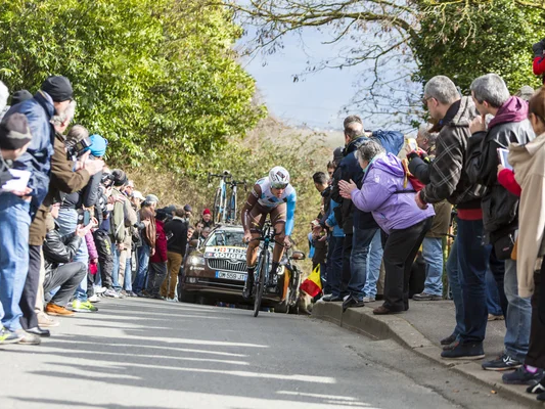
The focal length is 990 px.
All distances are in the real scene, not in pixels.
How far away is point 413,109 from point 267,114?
22.8 meters

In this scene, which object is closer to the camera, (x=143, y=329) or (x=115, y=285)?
(x=143, y=329)

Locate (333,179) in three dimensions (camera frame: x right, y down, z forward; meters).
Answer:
(0.82, -0.33, 13.10)

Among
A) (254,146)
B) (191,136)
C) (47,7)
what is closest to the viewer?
(47,7)

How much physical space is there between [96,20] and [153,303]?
57.4ft

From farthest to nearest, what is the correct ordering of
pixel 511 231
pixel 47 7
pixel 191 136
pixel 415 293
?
pixel 191 136 > pixel 47 7 > pixel 415 293 > pixel 511 231

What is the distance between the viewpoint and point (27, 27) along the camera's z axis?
31.0 metres

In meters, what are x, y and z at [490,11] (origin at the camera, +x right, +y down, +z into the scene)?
(4.65, -4.12, 21.03)

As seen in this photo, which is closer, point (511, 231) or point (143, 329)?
point (511, 231)

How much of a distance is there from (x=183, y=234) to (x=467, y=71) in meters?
7.55

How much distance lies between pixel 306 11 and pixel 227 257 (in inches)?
265

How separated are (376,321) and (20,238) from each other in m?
4.50

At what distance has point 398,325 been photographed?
10483 millimetres

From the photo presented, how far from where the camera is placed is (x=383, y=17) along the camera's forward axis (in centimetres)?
2187

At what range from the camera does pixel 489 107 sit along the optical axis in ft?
25.9

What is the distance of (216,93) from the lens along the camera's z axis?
1609 inches

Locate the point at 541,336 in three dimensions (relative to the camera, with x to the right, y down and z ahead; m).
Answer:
(1.85, 0.91, 6.75)

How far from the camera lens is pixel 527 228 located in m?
6.42

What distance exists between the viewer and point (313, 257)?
18402mm

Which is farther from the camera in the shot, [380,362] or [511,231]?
[380,362]

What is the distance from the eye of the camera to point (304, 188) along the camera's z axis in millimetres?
53615

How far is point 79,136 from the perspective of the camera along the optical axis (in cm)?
1051

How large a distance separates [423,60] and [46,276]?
44.6 feet
